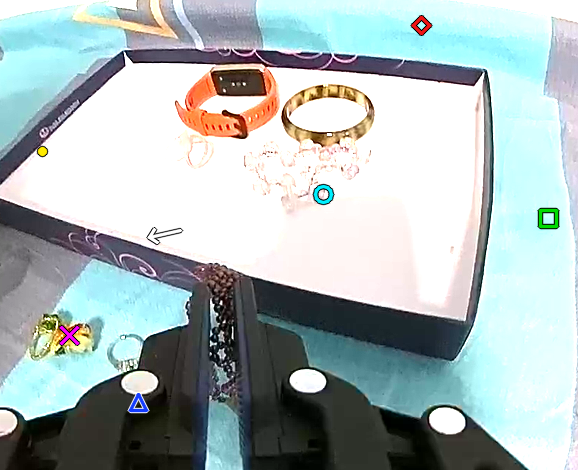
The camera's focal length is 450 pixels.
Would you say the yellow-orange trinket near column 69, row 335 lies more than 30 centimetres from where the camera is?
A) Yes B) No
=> B
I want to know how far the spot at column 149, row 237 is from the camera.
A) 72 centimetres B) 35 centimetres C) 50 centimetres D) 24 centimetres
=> D
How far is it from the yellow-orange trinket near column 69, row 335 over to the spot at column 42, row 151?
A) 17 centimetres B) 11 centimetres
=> A
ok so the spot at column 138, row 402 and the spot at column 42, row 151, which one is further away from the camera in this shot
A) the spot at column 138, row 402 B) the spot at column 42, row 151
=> B
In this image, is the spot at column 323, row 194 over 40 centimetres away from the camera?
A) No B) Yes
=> A
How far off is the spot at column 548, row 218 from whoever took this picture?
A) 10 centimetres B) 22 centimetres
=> B
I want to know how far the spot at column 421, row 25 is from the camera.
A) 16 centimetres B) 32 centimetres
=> B
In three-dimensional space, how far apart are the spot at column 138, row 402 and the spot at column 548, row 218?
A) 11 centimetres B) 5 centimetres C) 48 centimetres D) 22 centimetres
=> D
